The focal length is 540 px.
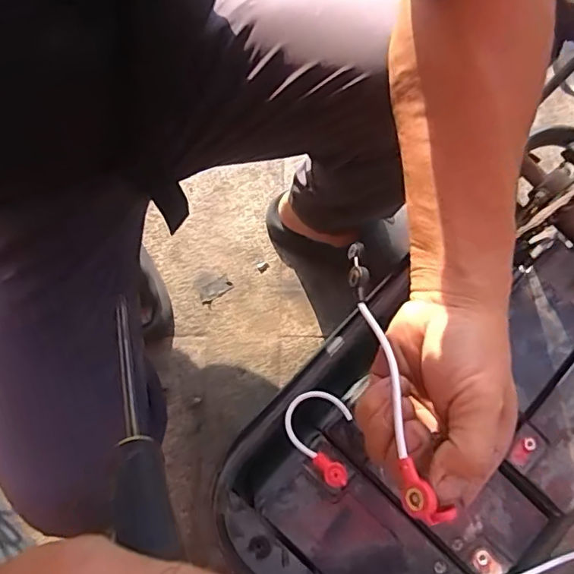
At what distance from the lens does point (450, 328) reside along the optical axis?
28.7 cm

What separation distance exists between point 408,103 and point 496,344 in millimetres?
147

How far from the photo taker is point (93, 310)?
0.478 metres

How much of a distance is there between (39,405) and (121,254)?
15.5 centimetres

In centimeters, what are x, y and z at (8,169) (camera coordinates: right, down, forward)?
(-22.5, -9.5, 43.6)

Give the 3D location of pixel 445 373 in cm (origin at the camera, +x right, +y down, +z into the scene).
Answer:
(8.1, 4.4, 27.5)

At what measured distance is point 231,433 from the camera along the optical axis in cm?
72.0

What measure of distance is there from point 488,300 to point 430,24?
155mm

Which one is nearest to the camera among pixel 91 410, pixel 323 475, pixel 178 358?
pixel 323 475

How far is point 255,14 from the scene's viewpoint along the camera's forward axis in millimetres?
435

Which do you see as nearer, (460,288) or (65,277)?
(460,288)

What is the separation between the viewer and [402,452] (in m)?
0.279

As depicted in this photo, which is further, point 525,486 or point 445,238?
point 525,486

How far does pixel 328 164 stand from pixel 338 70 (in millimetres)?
130

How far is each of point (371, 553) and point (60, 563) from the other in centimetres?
29.1

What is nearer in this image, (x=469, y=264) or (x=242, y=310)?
(x=469, y=264)

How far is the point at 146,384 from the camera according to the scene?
0.495m

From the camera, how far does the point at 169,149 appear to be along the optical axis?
1.635 feet

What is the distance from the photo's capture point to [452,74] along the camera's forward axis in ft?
0.969

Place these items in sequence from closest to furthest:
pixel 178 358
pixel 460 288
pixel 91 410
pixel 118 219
pixel 460 288
pixel 91 410
pixel 118 219
pixel 178 358

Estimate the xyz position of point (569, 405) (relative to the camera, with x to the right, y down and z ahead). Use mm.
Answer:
(231, 96, 441)

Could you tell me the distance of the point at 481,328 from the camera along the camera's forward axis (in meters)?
0.289

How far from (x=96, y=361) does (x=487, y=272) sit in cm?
33.3
